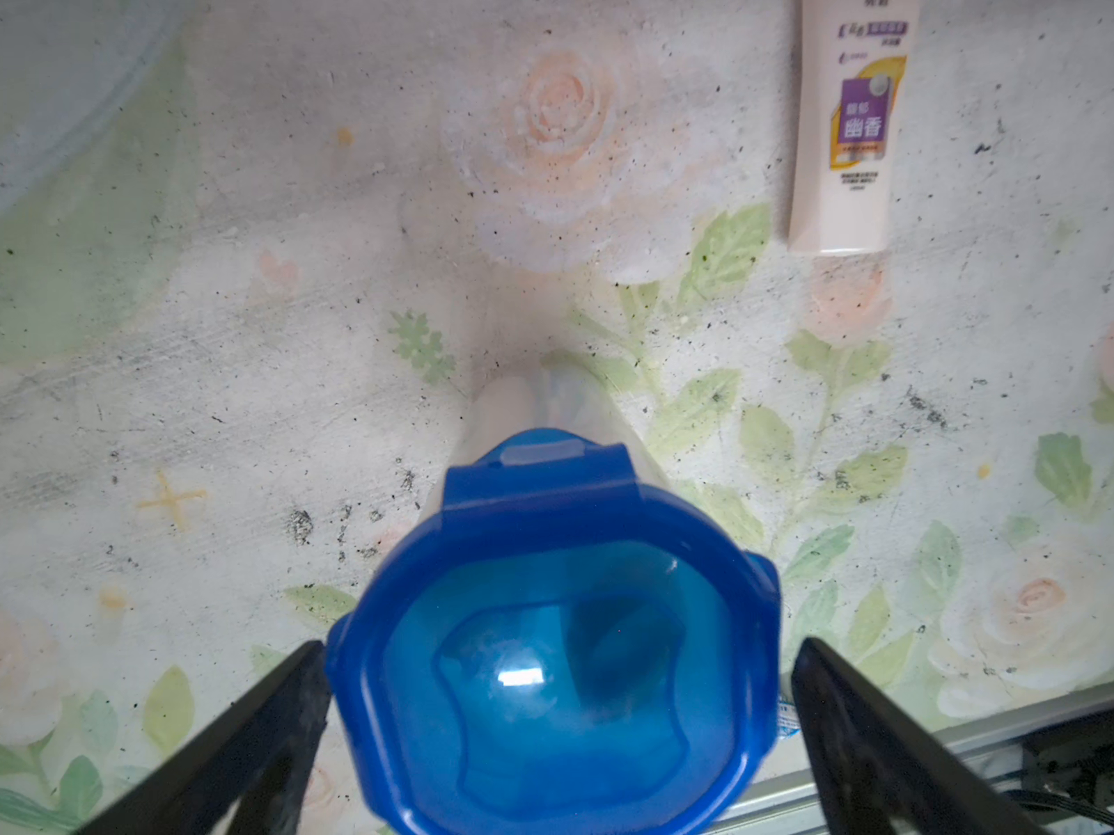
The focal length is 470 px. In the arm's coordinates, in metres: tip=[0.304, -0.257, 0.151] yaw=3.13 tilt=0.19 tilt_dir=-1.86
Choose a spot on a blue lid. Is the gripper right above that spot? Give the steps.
Blue lid: at (551, 653)
Spot straight below the gripper: (568, 669)
Error right in the image ~ -0.003 m
Error up in the image ~ 0.011 m
Image right, in the arm's axes = (cos(yaw), sin(yaw)) = (cos(3.13), sin(3.13)) = (-1.000, 0.012)
Image up, in the arm's axes = (-sin(yaw), cos(yaw)) = (-0.012, -1.000)
Move = error right * image right + error up * image up = -0.003 * (-1.000, 0.012) + 0.011 * (-0.012, -1.000) = (0.003, -0.011) m
New position = tip + move = (0.304, -0.257) + (0.003, -0.011) = (0.307, -0.268) m
Length of the move = sqrt(0.003**2 + (-0.011)**2) = 0.011 m
Lined up (within 0.02 m)? 0.011 < 0.02, so yes
